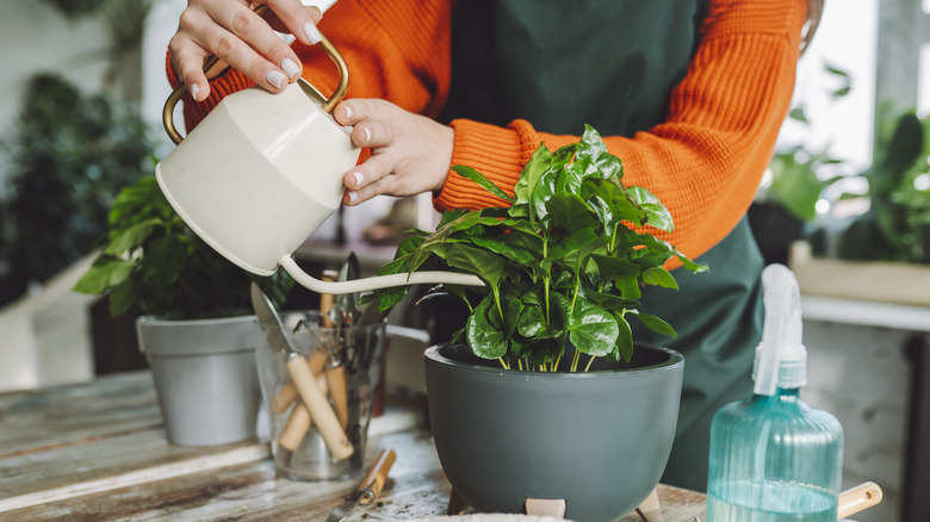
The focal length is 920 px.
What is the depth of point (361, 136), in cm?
66.3
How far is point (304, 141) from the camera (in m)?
0.644
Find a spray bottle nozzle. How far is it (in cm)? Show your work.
Position in the image: (779, 328)
Opposite edges: (770, 395), (785, 266)
Apparent size = √((785 - 770)² + (395 - 266)²) = 130 px
True size ≈ 8.8 cm
Distance from the camera = focal length · true size / apparent size = 920 · 8.8 / 130 = 62.3 cm
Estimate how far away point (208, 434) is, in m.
0.933
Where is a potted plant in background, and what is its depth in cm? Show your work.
Position in the image: (184, 317)
Opposite edges: (126, 188), (241, 439)
Apparent size = √((241 - 126)² + (439 - 188)²) = 276 px
True size ≈ 28.2 cm
Distance from the camera = focal length · true size / apparent size = 920 · 28.2 / 276 = 94.0 cm
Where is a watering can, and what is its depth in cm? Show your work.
Position in the image: (270, 178)
Opposite edges: (167, 101), (482, 285)
Apparent size = √((482 - 167)² + (285 - 101)²) = 365 px
True size ≈ 25.6 cm
Distance from the camera = focal length · true size / apparent size = 920 · 25.6 / 365 = 64.5 cm
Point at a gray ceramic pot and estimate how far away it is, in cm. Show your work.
Position in the image: (204, 377)
Opposite edges: (181, 321), (230, 442)
Apparent size = √((230 - 181)² + (442 - 321)²) = 131 px
True size ≈ 13.3 cm
Distance from the camera = focal length · true size / apparent size = 920 · 13.3 / 131 = 93.4 cm
